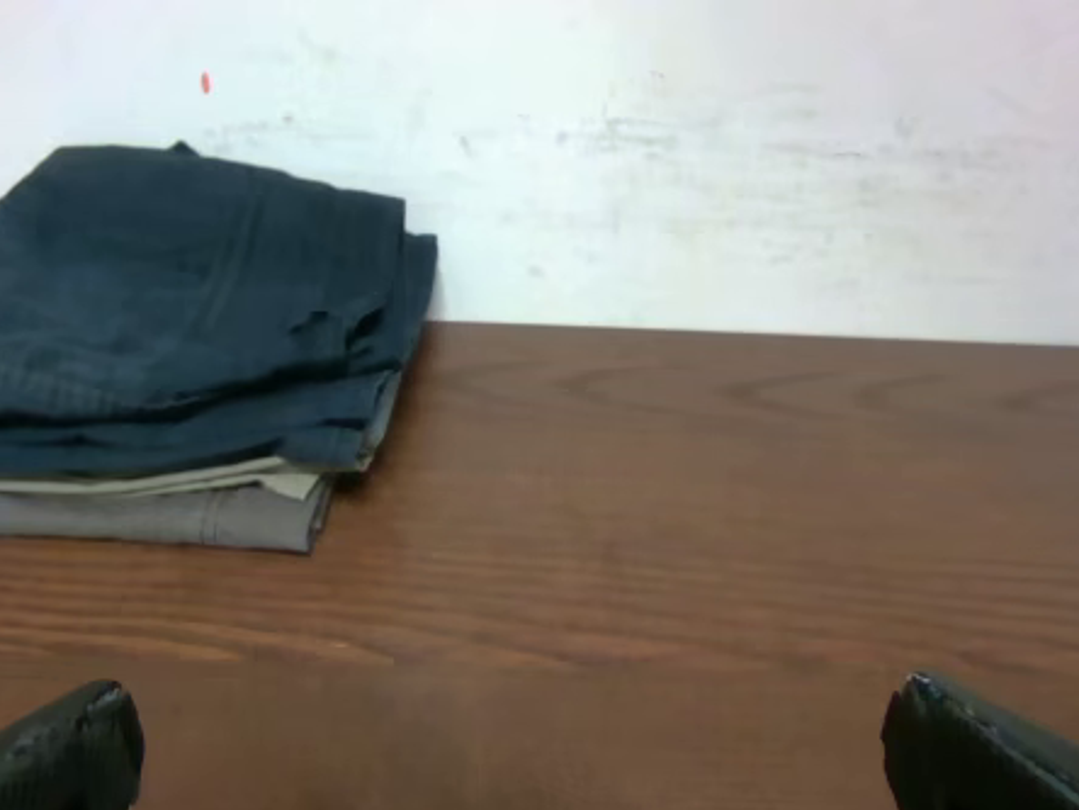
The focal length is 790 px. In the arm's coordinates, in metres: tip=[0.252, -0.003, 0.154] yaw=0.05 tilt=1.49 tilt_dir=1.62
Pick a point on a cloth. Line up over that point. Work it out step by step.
Cloth: pixel (166, 319)
Spot straight below the gripper: below the picture
Error right in the picture ≈ -0.189 m
Error up in the picture ≈ 0.346 m
Picture right, in the arm's axes = (cos(yaw), sin(yaw)) = (cos(0.05), sin(0.05)) = (0.999, 0.050)
Picture up, in the arm's axes = (-sin(yaw), cos(yaw)) = (-0.050, 0.999)
Move = error right × picture right + error up × picture up = -0.189 × (0.999, 0.050) + 0.346 × (-0.050, 0.999) = (-0.206, 0.336) m
Target = tip + move = (0.252, -0.003) + (-0.206, 0.336) = (0.046, 0.333) m
Distance to move = √((-0.206)² + 0.336²) = 0.394 m
Lined up to begin with (within 0.02 m)? 0.394 ≥ 0.02, so no
